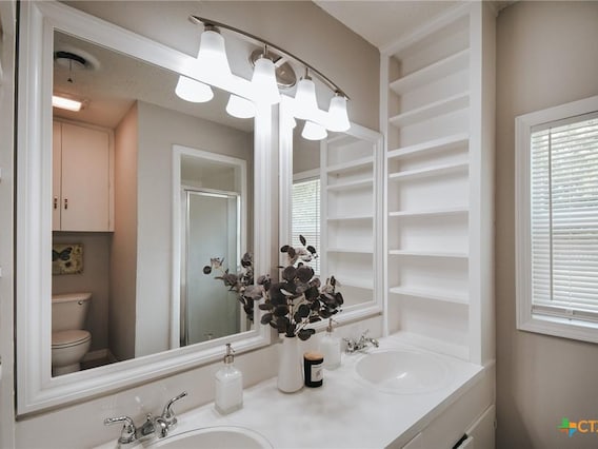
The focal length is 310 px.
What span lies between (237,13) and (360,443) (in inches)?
64.7

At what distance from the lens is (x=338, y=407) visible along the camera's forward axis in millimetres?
1127

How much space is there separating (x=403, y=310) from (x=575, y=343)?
0.85 m

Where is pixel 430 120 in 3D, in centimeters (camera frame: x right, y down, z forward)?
(82, -64, 187)

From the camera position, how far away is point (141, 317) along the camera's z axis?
41.5 inches

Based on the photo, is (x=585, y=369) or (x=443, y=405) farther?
(x=585, y=369)

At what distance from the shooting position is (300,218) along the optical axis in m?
1.52

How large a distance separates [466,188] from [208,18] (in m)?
1.51

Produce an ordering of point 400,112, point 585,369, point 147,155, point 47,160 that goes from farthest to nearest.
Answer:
1. point 400,112
2. point 585,369
3. point 147,155
4. point 47,160

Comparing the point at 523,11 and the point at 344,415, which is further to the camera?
the point at 523,11

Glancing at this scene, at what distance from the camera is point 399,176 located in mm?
1854

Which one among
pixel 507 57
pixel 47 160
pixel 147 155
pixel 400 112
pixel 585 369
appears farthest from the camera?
pixel 400 112

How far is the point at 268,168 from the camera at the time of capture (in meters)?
1.37

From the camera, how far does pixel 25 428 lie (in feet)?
2.72

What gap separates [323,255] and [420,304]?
28.9 inches

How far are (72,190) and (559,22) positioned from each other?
2.24m

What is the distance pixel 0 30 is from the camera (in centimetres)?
63

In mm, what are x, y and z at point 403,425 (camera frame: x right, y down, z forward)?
(353, 671, 1009)

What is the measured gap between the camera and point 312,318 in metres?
1.21

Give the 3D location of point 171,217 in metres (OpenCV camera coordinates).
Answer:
(-0.45, -0.02, 1.10)

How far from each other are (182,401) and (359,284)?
1095mm

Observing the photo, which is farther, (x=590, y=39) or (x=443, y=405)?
(x=590, y=39)

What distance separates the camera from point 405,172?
1.84 m
